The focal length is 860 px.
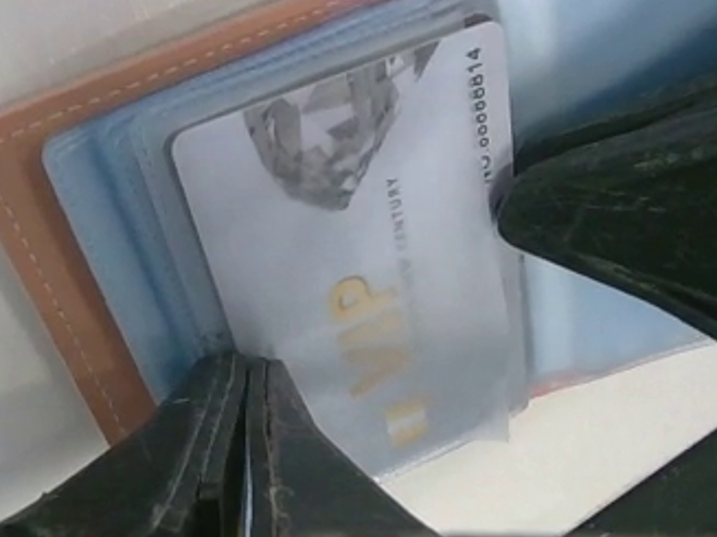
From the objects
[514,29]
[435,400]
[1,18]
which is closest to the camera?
[1,18]

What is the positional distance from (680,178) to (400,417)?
67mm

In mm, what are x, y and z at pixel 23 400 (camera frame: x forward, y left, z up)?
(142, 58, -22)

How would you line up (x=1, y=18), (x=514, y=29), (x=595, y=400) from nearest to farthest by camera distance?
(x=1, y=18) → (x=514, y=29) → (x=595, y=400)

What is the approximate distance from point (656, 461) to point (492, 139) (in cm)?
13.4

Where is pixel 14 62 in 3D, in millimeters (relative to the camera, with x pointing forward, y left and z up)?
(119, 50, 30)

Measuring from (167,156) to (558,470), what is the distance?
14.0cm

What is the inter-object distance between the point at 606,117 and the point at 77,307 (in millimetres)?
92

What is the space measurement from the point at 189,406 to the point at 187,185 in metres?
0.03

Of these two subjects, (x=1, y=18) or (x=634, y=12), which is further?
(x=634, y=12)

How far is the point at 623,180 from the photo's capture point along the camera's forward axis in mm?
137

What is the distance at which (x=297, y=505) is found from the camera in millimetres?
80

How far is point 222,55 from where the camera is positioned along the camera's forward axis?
126mm

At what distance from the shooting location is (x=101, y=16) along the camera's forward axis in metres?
0.12

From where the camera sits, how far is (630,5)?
5.68 inches

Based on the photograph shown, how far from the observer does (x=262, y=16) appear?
127 millimetres

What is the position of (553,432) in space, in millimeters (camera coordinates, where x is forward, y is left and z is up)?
(212, -47, -39)

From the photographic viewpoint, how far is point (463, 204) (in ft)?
0.48

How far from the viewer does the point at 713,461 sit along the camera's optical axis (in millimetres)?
251

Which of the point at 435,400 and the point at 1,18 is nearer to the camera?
the point at 1,18

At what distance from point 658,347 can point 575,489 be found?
2.13 inches

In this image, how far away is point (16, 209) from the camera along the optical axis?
123 mm

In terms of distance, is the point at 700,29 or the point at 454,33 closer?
the point at 454,33
